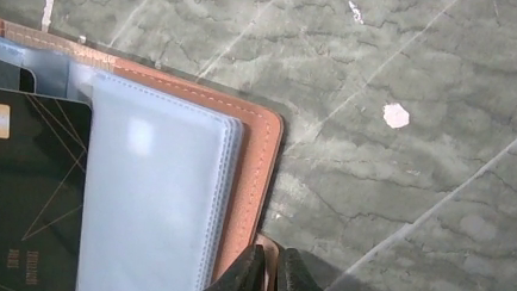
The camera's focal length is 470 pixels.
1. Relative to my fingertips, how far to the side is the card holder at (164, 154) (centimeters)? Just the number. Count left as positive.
3.6
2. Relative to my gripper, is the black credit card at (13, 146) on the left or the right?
left
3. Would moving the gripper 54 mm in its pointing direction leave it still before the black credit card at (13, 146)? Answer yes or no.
No
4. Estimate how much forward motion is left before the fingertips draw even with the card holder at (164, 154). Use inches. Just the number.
0.9
